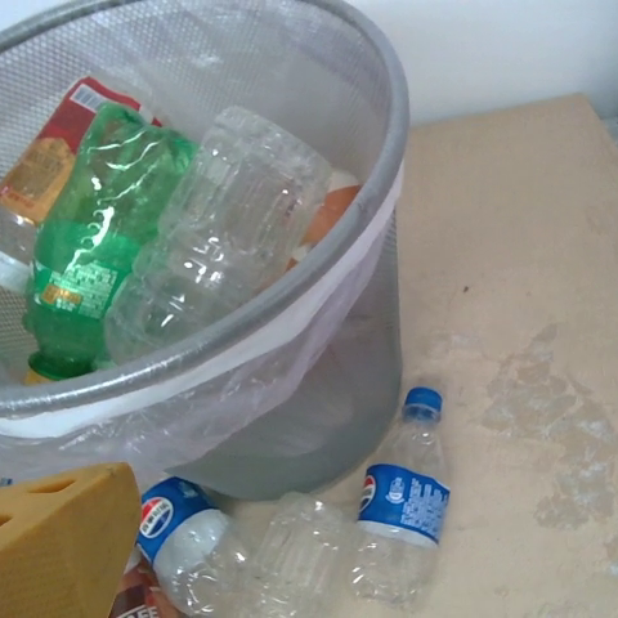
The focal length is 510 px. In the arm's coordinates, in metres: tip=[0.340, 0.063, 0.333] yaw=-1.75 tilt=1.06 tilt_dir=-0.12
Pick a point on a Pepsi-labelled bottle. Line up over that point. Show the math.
Pepsi-labelled bottle: pixel (404, 501)
Where the gripper would land: (439, 604)
Error right in the picture ≈ -0.020 m
Error up in the picture ≈ 0.059 m
Picture right, in the arm's axes = (cos(yaw), sin(yaw)) = (cos(-1.75), sin(-1.75)) = (-0.178, -0.984)
Picture up, in the arm's axes = (-sin(yaw), cos(yaw)) = (0.984, -0.178)
Move = error right * picture right + error up * picture up = -0.020 * (-0.178, -0.984) + 0.059 * (0.984, -0.178) = (0.062, 0.009) m
Goal = tip + move = (0.340, 0.063) + (0.062, 0.009) = (0.402, 0.072) m
Distance to move = sqrt(0.062^2 + 0.009^2) = 0.063 m
Lined up before moving (within 0.02 m)? 0.063 >= 0.02, so no
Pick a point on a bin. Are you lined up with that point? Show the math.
Bin: pixel (269, 402)
Where the gripper would land: (439, 604)
Error right in the picture ≈ -0.058 m
Error up in the picture ≈ 0.056 m
Picture right, in the arm's axes = (cos(yaw), sin(yaw)) = (cos(-1.75), sin(-1.75)) = (-0.178, -0.984)
Picture up, in the arm's axes = (-sin(yaw), cos(yaw)) = (0.984, -0.178)
Move = error right * picture right + error up * picture up = -0.058 * (-0.178, -0.984) + 0.056 * (0.984, -0.178) = (0.065, 0.047) m
Goal = tip + move = (0.340, 0.063) + (0.065, 0.047) = (0.405, 0.110) m
Distance to move = sqrt(0.065^2 + 0.047^2) = 0.080 m
Lined up (within 0.02 m)? 0.080 >= 0.02, so no
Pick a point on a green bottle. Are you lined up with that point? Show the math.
Green bottle: pixel (133, 161)
Where the gripper would land: (439, 604)
Error right in the picture ≈ -0.127 m
Error up in the picture ≈ 0.164 m
Picture right, in the arm's axes = (cos(yaw), sin(yaw)) = (cos(-1.75), sin(-1.75)) = (-0.178, -0.984)
Picture up, in the arm's axes = (-sin(yaw), cos(yaw)) = (0.984, -0.178)
Move = error right * picture right + error up * picture up = -0.127 * (-0.178, -0.984) + 0.164 * (0.984, -0.178) = (0.184, 0.096) m
Goal = tip + move = (0.340, 0.063) + (0.184, 0.096) = (0.524, 0.159) m
Distance to move = sqrt(0.184^2 + 0.096^2) = 0.208 m
Lined up (within 0.02 m)? 0.208 >= 0.02, so no
